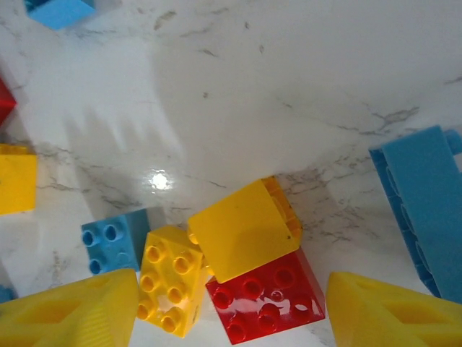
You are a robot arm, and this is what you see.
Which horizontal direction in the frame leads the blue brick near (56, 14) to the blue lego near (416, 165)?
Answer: right
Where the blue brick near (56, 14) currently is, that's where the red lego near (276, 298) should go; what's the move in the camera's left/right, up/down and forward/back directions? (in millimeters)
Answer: 120 left / 146 up / 36 forward
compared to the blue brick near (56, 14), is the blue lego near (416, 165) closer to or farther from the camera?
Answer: closer
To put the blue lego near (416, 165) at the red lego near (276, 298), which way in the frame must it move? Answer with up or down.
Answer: down
